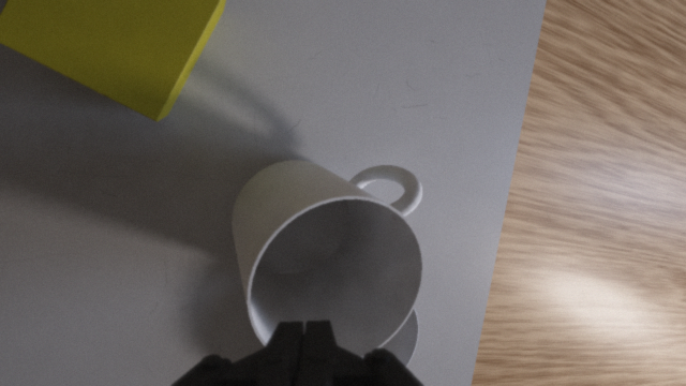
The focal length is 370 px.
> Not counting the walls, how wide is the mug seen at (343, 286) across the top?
88 mm
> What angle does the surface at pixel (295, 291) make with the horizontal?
89 deg
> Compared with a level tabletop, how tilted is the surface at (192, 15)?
0 deg
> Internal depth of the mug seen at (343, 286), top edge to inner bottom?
103 mm
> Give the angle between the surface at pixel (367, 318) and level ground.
90 deg
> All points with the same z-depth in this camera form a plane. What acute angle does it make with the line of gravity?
65 deg
